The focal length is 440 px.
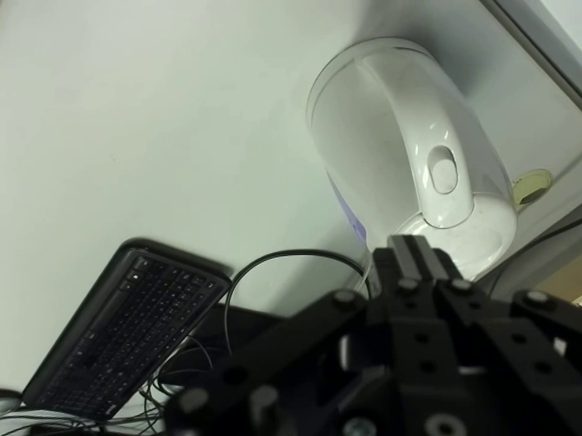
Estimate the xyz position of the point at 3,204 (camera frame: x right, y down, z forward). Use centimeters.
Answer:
(-31.7, -1.5, 52.5)

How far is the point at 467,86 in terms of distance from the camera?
499mm

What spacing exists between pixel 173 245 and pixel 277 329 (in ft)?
1.69

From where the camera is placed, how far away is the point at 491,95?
0.51 meters

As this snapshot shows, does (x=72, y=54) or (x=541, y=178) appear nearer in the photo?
(x=72, y=54)

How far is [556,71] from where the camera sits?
0.51 meters

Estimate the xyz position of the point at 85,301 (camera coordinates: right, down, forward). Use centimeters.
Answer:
(-28.1, 11.5, 63.9)

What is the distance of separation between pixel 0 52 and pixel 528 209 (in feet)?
2.23

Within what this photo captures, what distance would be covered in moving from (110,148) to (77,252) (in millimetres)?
170

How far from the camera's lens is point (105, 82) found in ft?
1.46

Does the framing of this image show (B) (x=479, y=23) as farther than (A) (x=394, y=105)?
Yes

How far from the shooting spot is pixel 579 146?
58.7 cm

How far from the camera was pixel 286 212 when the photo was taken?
1.939 ft

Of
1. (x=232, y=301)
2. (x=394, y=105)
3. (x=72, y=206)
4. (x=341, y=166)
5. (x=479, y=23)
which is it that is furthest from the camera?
(x=232, y=301)

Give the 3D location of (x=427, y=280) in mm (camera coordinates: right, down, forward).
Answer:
(41, 19, 132)

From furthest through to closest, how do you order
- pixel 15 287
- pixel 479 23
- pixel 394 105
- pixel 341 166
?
pixel 15 287 → pixel 479 23 → pixel 341 166 → pixel 394 105

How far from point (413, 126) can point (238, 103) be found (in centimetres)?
24.6

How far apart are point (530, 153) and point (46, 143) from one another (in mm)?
586

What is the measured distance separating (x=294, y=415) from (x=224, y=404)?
2.1 centimetres

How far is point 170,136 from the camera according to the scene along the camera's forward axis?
0.49 meters

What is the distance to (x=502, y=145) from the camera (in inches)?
22.30

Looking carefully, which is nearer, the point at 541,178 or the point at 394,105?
the point at 394,105

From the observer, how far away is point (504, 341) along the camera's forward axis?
0.09 metres
